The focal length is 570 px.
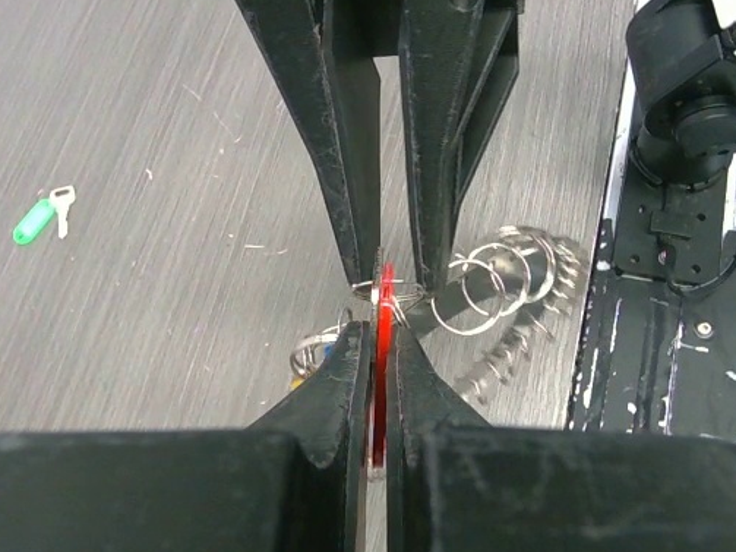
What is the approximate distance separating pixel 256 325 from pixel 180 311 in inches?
2.76

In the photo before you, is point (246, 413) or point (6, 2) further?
point (6, 2)

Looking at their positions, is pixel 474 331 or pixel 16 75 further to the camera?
pixel 16 75

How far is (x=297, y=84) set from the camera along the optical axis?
0.133 m

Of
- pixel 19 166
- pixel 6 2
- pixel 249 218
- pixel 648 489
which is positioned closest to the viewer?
pixel 648 489

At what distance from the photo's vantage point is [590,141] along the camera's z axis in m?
0.450

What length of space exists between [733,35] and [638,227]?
156 millimetres

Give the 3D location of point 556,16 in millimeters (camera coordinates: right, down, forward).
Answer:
(167, -229, 498)

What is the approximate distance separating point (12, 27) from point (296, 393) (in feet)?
2.420

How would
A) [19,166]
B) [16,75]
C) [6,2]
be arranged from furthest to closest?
[6,2], [16,75], [19,166]

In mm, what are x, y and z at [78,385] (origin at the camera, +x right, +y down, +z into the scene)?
(-238, 90, 474)

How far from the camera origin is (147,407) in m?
0.454

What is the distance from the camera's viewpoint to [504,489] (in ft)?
0.106

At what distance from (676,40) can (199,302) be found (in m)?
0.383

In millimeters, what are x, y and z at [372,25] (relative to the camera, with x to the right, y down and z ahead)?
(1, -73, 166)

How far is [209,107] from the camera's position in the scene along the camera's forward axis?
54.5 cm

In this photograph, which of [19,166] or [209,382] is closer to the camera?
[209,382]

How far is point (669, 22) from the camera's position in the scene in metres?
0.314

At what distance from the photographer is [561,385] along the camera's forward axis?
39.3 centimetres

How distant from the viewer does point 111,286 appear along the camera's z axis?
0.500m

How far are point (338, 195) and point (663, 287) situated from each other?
1.093 ft

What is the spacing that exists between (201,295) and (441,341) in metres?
0.202

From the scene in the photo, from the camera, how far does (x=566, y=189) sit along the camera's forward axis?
440 millimetres
